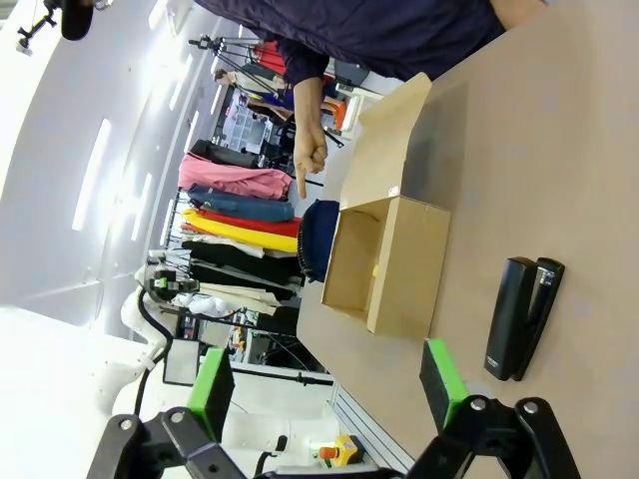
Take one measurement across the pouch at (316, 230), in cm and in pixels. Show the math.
Real size ≈ 20.8 cm
Opposite edges: (307, 277), (323, 199)
Size in the image = sqrt((323 - 307)^2 + (277 - 199)^2) = 80 px
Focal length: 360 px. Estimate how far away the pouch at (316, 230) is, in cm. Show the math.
Depth = focal length * real size / size in the image = 360 * 20.8 / 80 = 93.6 cm
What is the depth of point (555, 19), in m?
0.298
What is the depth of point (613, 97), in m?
0.232
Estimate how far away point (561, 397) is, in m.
0.245
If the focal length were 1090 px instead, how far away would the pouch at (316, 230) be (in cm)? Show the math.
Depth = focal length * real size / size in the image = 1090 * 20.8 / 80 = 283.4 cm
